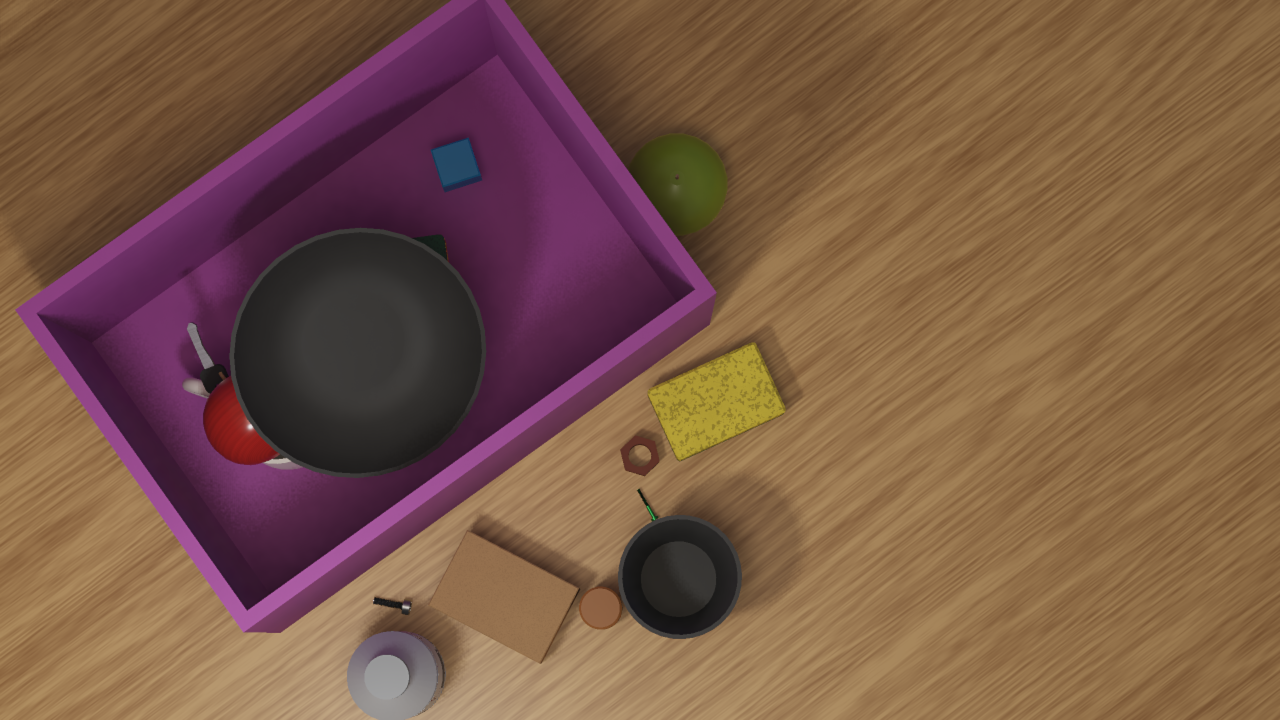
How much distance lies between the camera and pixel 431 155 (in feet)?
7.793

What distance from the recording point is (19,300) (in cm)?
237.0

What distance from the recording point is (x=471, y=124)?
237.7cm

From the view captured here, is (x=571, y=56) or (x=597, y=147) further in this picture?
(x=571, y=56)

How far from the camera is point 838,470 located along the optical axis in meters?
2.359

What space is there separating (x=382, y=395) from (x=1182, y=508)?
583 millimetres

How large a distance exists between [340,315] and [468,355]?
3.59 inches

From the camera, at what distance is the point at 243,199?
88.77 inches

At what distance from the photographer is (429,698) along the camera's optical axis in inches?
88.20

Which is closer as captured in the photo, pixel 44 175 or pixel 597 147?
pixel 597 147

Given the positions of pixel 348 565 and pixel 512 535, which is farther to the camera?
pixel 512 535

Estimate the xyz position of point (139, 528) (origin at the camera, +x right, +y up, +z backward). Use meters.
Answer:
(-0.360, -0.121, -2.356)

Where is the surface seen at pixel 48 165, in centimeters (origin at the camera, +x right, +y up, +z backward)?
(-43.0, 14.1, -237.8)

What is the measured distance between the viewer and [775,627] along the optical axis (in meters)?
2.349

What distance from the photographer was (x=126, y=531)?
7.728 ft

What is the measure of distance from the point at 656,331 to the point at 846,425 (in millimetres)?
264

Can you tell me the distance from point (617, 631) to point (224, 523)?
0.293 meters
